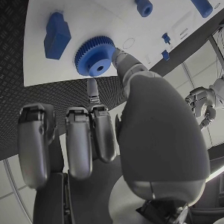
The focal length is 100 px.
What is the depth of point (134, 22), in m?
0.12
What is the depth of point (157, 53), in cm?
28.5
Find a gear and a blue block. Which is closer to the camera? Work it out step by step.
Gear: pixel (96, 57), depth ≈ 12.0 cm
Blue block: pixel (57, 35), depth ≈ 5.6 cm
Depths: 5.6 < 12.0
Answer: blue block
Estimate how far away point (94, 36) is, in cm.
11.1
